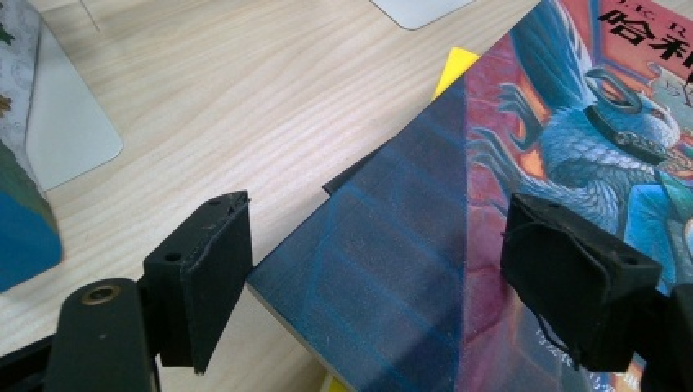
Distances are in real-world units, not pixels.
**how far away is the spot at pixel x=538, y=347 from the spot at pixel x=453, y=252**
3 centimeters

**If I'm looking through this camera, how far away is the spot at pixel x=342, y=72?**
23 centimeters

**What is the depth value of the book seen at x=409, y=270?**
9 centimeters

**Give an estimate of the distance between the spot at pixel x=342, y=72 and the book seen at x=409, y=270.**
17 centimeters

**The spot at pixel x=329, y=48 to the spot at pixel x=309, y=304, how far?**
20 centimeters

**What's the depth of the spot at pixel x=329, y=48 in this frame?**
24 centimeters

